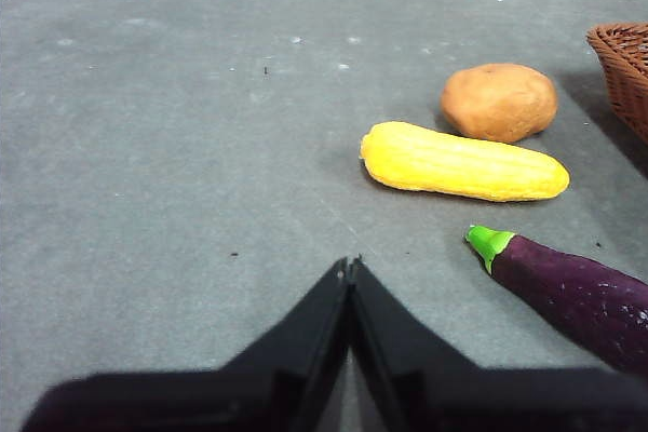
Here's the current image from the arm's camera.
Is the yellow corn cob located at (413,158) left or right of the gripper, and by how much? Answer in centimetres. right: 4.1 centimetres
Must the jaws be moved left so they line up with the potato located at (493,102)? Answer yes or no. no
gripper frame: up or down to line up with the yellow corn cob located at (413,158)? down
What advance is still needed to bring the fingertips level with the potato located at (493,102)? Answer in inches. 9.2 inches
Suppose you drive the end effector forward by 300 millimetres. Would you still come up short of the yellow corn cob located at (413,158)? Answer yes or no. no
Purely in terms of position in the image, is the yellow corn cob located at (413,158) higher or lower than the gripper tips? higher
